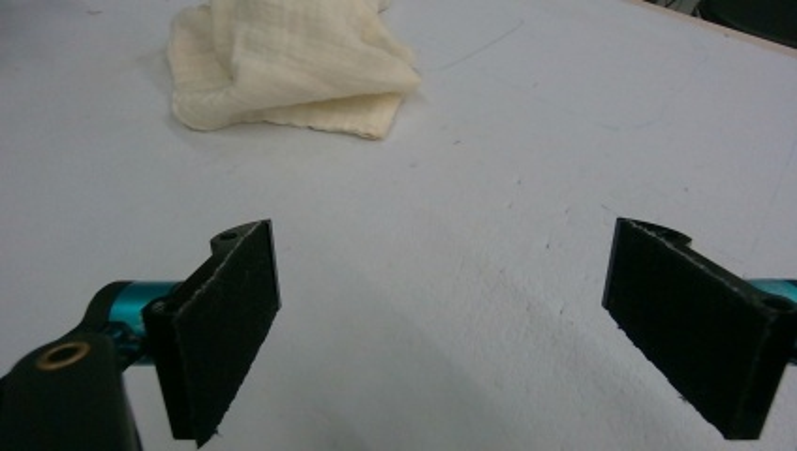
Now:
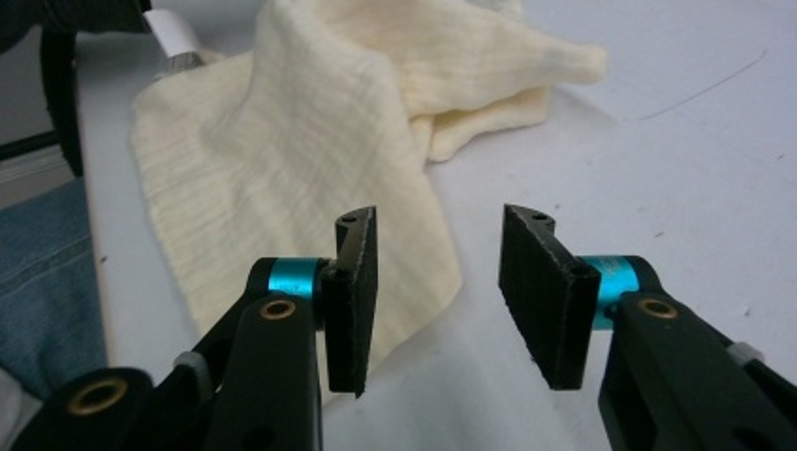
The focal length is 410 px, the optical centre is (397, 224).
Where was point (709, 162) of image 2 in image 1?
[488, 93]
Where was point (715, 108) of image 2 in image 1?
[490, 59]
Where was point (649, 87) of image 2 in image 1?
[444, 48]
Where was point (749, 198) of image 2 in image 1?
[515, 113]
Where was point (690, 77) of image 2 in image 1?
[473, 41]
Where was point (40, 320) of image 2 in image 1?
out of view
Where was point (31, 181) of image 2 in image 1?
out of view
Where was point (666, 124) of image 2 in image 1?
[457, 72]
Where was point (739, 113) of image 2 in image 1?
[506, 61]
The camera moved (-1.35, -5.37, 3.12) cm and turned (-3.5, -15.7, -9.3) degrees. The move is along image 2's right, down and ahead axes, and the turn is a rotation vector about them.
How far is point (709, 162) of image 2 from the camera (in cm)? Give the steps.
Match in image 1: (488, 93)
Lens distortion: small
Without the rotation = (488, 93) rotated by (3.5, 15.7, 9.3) degrees = (647, 76)
Shift in y = 76 - 162 = -86 px
Pixels from centre = 76 - 224 = -148 px
Depth = (focal length · move down - pixels from centre · move ahead) / shift = (410 · (-5.37) - (-148) · 3.12) / (-86) = (-2201.7 - (-461.76)) / (-86) = -1739.94 / (-86) = 20.2 cm
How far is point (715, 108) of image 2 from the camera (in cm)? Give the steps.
Match in image 1: (490, 59)
Lens distortion: small
Without the rotation = (490, 59) rotated by (3.5, 15.7, 9.3) degrees = (657, 37)
Shift in y = 37 - 108 = -71 px
Pixels from centre = 37 - 224 = -187 px
Depth = (focal length · move down - pixels from centre · move ahead) / shift = (410 · (-5.37) - (-187) · 3.12) / (-71) = (-2201.7 - (-583.44)) / (-71) = -1618.26 / (-71) = 22.8 cm
